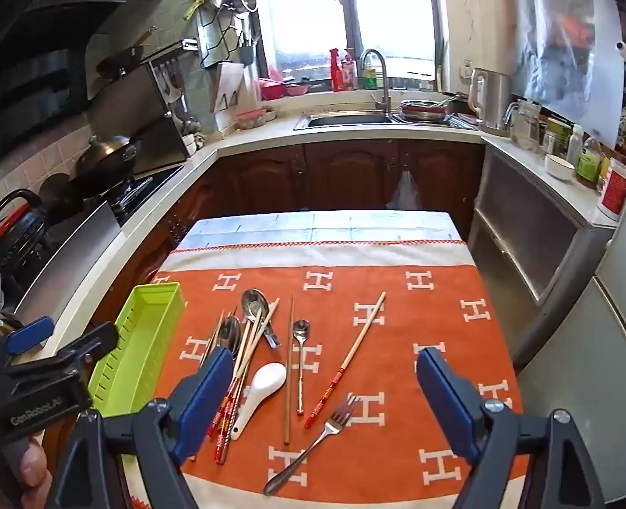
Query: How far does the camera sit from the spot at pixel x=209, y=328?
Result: 16 in
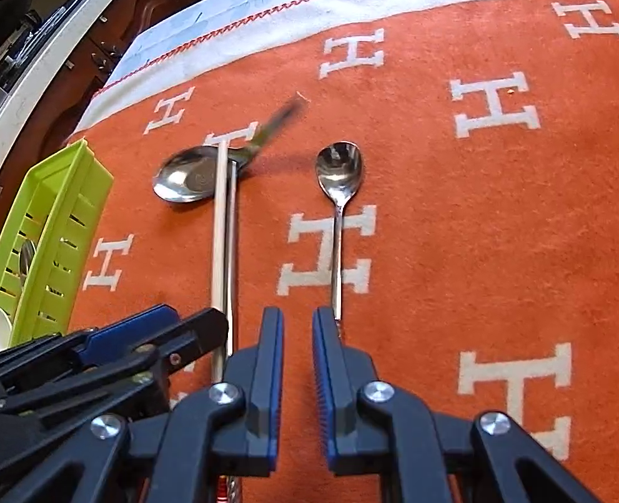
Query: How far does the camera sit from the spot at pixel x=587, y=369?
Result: 4 in
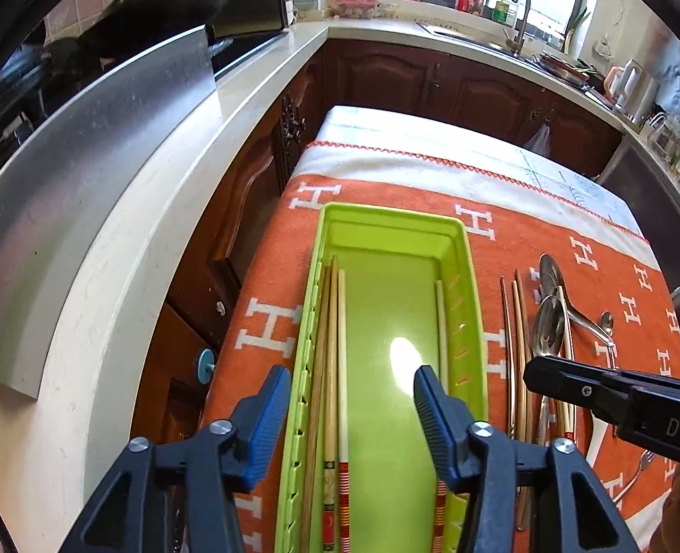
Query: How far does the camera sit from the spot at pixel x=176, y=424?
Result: 8 in
